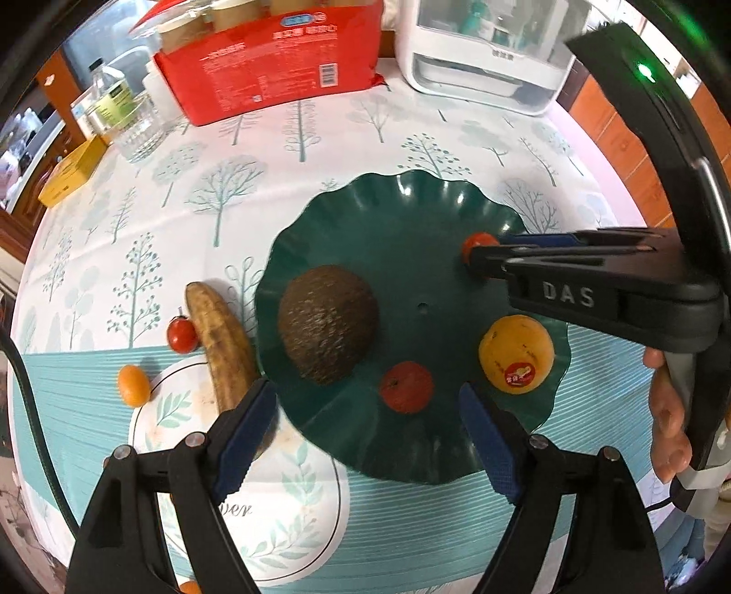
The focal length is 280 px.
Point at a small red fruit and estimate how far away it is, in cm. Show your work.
Pixel: (406, 387)
Opposite edges: (383, 376), (430, 399)
Apparent span = sqrt((430 - 383)^2 + (399 - 376)^2) = 52 px
Actual span: about 3.2 cm
Distance from the camera = focal length * actual span / apparent span = 280 * 3.2 / 52 = 17.2 cm
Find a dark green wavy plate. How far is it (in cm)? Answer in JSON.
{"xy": [401, 205], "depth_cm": 22.5}
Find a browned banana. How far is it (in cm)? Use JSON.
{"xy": [219, 347], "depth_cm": 16.8}
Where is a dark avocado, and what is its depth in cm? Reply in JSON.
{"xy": [327, 324], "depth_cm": 15.2}
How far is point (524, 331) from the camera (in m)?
0.149
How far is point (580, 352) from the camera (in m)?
0.201
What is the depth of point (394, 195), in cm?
22.3
